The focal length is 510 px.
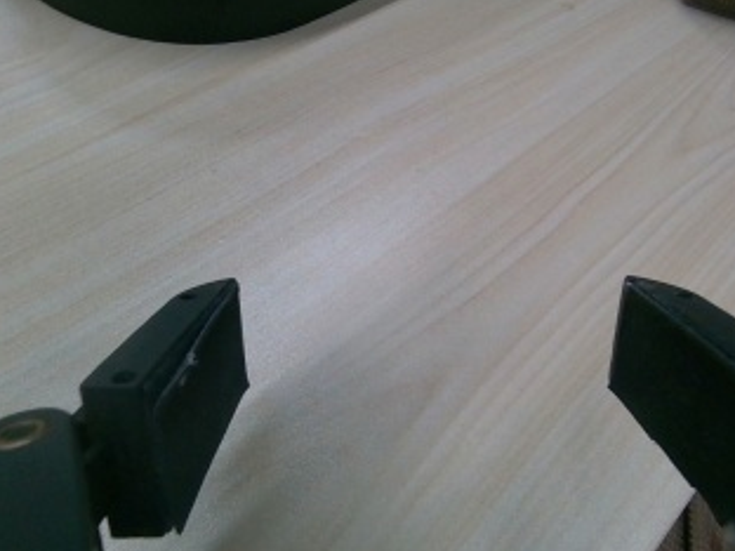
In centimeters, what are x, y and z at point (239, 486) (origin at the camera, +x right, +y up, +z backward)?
(-3.0, -5.0, -12.1)

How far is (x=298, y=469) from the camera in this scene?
0.125 meters

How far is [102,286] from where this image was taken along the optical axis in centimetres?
13.8

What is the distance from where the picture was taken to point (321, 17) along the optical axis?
0.634 ft

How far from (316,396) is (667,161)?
0.518ft

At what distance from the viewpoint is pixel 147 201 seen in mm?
150

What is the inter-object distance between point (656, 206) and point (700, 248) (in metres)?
0.021

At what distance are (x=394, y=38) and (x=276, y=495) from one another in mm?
164

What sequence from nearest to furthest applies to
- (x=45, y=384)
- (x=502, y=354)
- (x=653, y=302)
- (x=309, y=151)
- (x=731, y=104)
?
(x=653, y=302) < (x=45, y=384) < (x=502, y=354) < (x=309, y=151) < (x=731, y=104)

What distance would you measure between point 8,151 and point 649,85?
0.232 metres

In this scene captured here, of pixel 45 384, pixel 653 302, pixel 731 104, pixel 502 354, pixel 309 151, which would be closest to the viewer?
pixel 653 302

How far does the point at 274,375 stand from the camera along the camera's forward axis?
13.4 centimetres

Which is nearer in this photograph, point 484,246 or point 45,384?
point 45,384

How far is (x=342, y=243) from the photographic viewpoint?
0.505 ft

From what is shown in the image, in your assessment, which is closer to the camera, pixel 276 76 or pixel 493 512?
pixel 493 512

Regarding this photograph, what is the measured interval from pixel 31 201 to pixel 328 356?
95 millimetres

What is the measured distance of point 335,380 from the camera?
13.5cm

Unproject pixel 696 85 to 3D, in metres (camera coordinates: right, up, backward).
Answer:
(0.139, 0.080, -0.212)

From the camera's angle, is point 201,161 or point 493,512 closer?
point 493,512

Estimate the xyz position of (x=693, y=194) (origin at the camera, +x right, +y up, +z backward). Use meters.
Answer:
(0.120, 0.030, -0.184)

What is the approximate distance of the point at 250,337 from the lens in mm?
138

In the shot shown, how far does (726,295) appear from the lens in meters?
0.166

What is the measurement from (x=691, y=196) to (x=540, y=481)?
0.403ft
